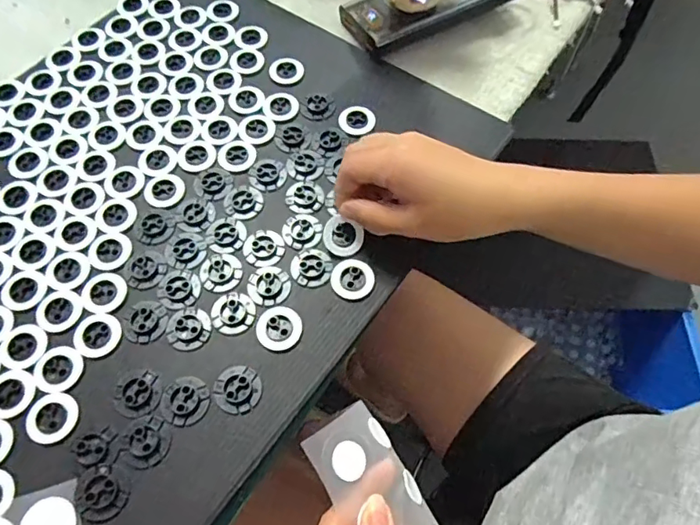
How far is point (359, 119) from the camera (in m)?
0.408
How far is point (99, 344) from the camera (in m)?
0.321
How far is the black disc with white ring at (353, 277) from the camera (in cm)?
34.5
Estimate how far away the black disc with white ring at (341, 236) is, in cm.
35.7
